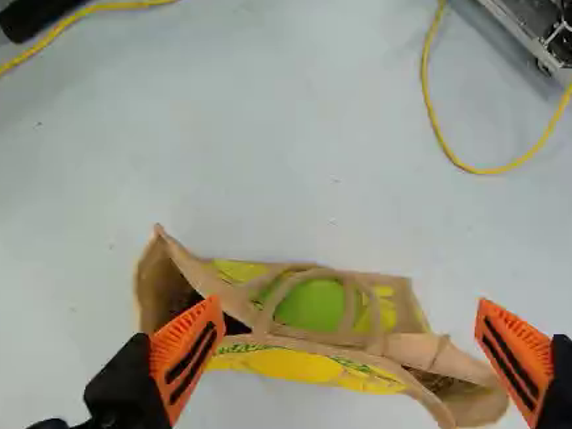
**please estimate depth for the point at 228,58
Use centimeters. Digits only.**
80.7

**Distance of the point at 166,346 from the lens? Use centimeters. Digits only.**
14.3

**please estimate depth for the point at 383,112
Use centimeters. Digits only.**
72.4

**Let me know the depth of the point at 275,340. Use centimeters. Digits only.**
37.0

**Which is further into the scene, the point at 385,355 or the point at 19,313?**
point at 19,313

**Give the depth of the point at 32,230 relative to the camera. Use centimeters. Digits only.**
78.0

